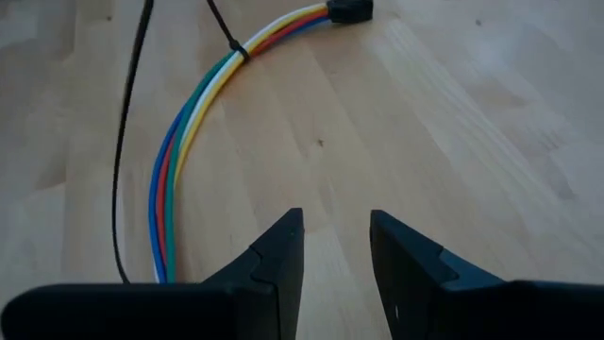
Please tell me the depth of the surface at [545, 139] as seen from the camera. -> ~20.3 centimetres.
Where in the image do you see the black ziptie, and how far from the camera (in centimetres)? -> [241, 51], 26.6 centimetres
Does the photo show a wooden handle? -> Nope.
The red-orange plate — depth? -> No red-orange plate in view.
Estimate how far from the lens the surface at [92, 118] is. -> ~26.3 centimetres.
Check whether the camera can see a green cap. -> Nope.
